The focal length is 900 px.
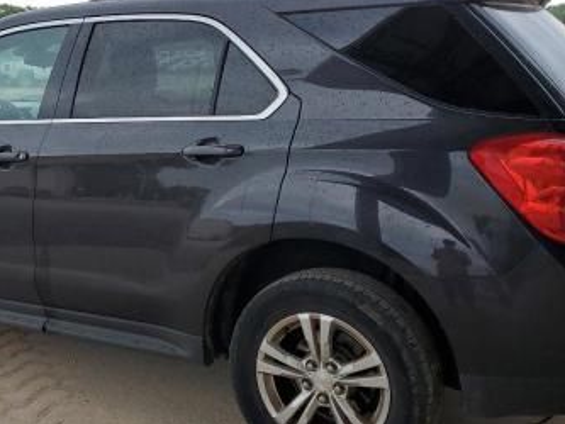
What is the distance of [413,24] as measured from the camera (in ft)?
10.5

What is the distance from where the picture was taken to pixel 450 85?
10.2ft

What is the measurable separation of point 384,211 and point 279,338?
650mm

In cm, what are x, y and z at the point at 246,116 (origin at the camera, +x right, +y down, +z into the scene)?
(-14, -36, 340)

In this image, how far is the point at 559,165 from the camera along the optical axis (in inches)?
116

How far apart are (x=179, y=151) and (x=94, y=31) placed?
0.81 meters

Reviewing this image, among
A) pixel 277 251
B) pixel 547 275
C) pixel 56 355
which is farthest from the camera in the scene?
pixel 56 355

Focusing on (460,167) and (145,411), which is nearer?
(460,167)

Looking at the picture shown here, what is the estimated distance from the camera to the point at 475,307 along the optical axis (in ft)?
9.86

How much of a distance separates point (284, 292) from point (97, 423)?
112cm

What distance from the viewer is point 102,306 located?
3.75m

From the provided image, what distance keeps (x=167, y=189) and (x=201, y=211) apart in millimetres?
180

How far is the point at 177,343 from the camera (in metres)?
3.61

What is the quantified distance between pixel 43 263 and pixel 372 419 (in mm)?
1574

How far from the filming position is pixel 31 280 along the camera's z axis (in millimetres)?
3915

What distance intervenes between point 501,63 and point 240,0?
1.06 metres

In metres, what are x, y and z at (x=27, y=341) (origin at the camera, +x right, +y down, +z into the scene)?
(-1.35, 0.69, 4.70)

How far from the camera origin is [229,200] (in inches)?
132

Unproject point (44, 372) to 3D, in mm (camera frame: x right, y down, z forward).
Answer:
(-1155, 782, 4299)

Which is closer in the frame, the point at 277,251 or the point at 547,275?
the point at 547,275

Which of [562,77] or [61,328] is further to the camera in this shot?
[61,328]

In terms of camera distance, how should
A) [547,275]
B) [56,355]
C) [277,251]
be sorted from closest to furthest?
1. [547,275]
2. [277,251]
3. [56,355]

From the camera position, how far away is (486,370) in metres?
3.07
